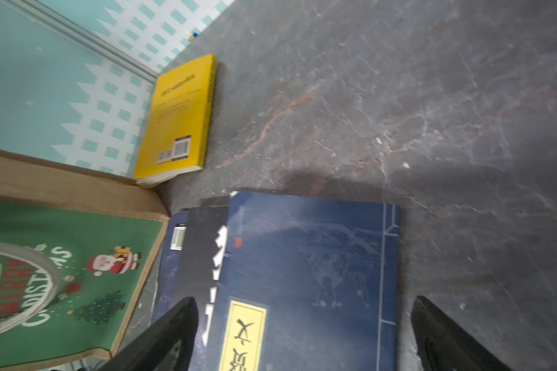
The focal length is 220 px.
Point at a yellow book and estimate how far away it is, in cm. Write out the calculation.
Location: (172, 152)
Edges: (166, 180), (192, 60)
Span in pixels = sqrt((192 - 166)**2 + (180 - 60)**2) = 123 px
Actual span ~ 21.4 cm
Depth = focal length * actual span / span in pixels = 220 * 21.4 / 123 = 38.3 cm
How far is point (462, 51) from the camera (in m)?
0.153
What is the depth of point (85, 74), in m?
0.635
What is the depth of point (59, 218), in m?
0.288
